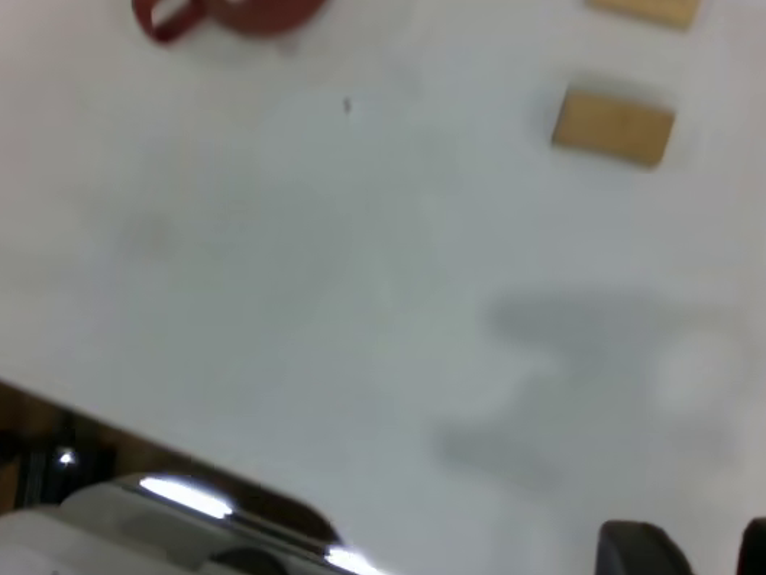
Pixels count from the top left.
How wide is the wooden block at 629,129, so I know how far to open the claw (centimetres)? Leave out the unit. 3.2
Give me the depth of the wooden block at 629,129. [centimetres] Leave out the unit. 51.2
